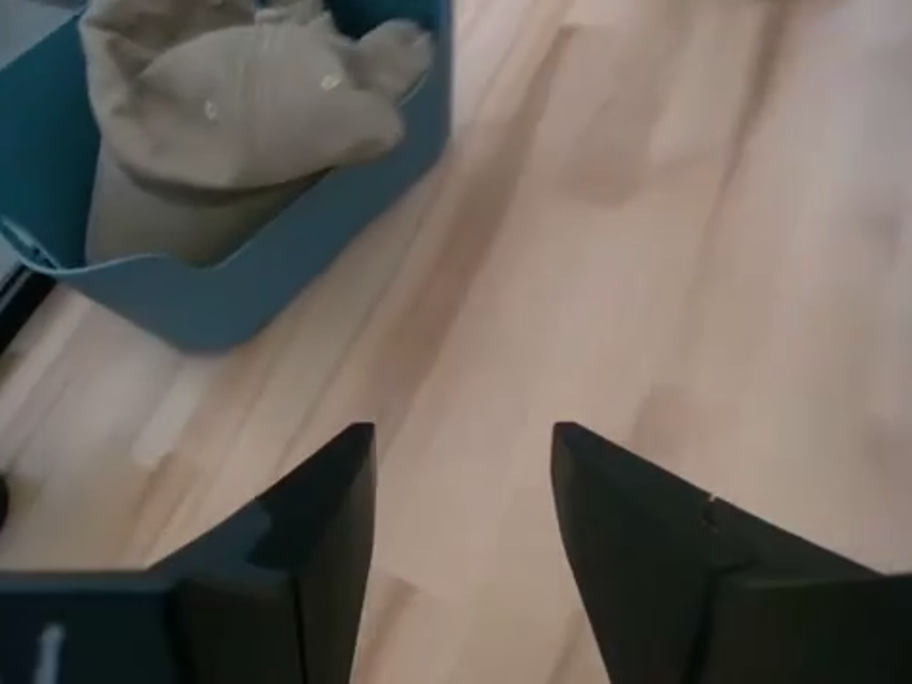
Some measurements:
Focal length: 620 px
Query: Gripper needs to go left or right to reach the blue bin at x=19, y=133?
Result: Easy: left.
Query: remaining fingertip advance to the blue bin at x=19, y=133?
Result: Approx. 0.285 metres.
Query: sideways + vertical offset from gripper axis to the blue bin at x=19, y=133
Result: It's 0.243 metres to the left and 0.052 metres up.
